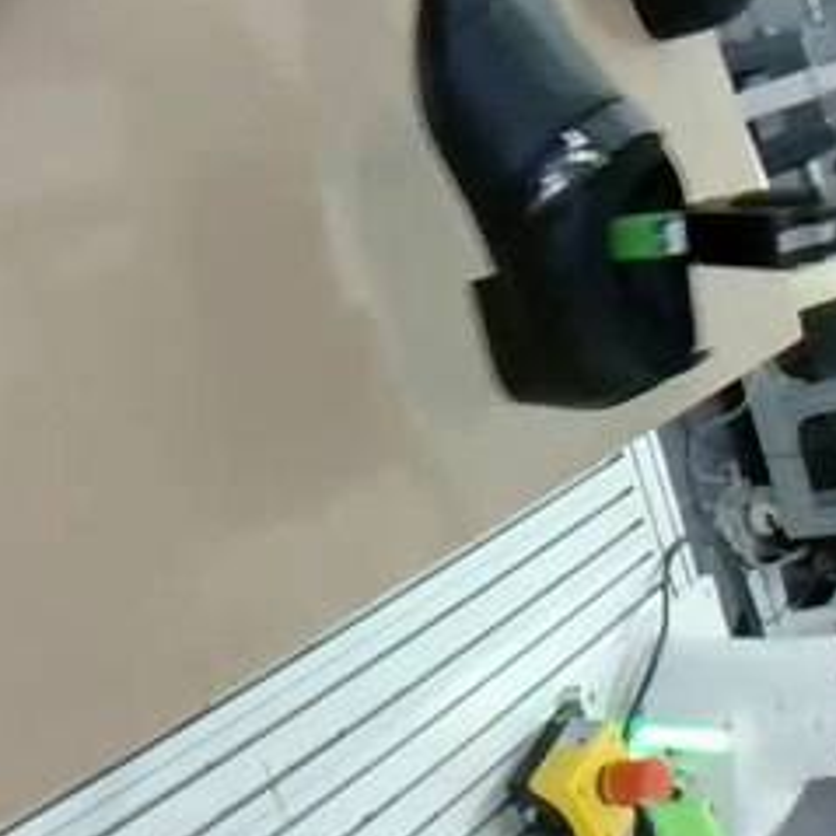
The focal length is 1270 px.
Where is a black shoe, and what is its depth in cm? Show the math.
Position in the image: (564, 180)
Opposite edges: (445, 165), (634, 112)
Size in pixels = sqrt((634 - 445)**2 + (165 - 112)**2) = 196 px
Physical size ~ 9.5 cm
Distance = focal length * physical size / size in pixels = 1270 * 9.5 / 196 = 61.6 cm
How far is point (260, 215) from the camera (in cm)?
60.8
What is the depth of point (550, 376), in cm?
60.4
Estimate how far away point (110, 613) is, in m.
0.523
